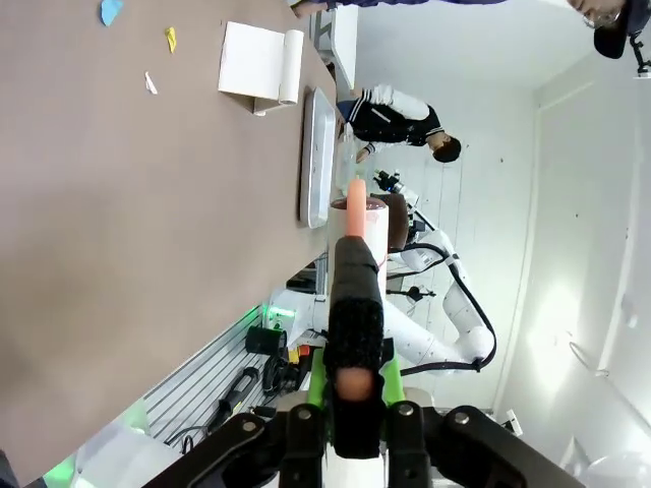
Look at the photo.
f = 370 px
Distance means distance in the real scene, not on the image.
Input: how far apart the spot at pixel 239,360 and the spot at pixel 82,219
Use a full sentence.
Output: Between the spot at pixel 239,360 and the spot at pixel 82,219, the distance is 2.6ft.
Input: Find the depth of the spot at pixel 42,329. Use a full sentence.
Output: The range from the camera to the spot at pixel 42,329 is 0.7ft.
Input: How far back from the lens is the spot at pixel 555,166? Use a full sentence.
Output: The spot at pixel 555,166 appears at a camera distance of 9.6ft.
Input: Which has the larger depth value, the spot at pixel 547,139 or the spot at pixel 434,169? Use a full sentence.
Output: In this photo, of the spot at pixel 547,139 and the spot at pixel 434,169, the more distant one is the spot at pixel 434,169.
